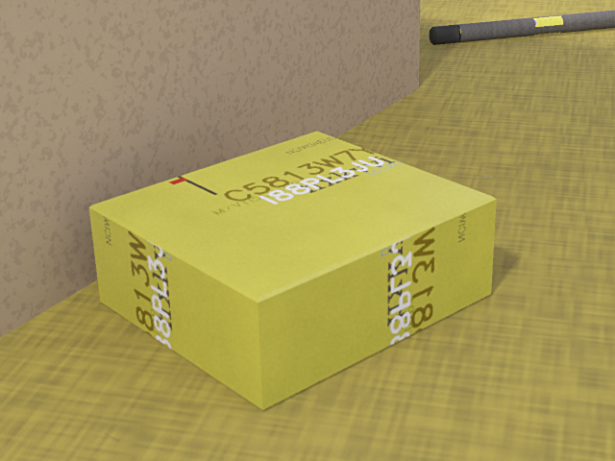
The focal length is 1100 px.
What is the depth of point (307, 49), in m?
0.389
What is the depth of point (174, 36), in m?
0.324
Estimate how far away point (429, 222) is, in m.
0.278
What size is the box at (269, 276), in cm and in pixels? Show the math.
True span ≈ 10.1 cm
Edge pixels: (132, 322), (495, 203)
Span in the image = √((495 − 132)² + (322 − 203)²) = 382 px
